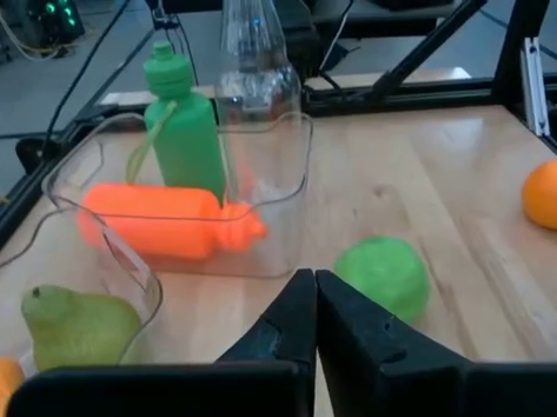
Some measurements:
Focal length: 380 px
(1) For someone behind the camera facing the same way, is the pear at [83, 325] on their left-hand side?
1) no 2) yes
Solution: 2)
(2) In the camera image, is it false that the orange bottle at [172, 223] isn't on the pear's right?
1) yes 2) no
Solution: 1)
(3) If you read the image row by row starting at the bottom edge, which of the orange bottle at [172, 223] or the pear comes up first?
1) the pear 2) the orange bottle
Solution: 1)
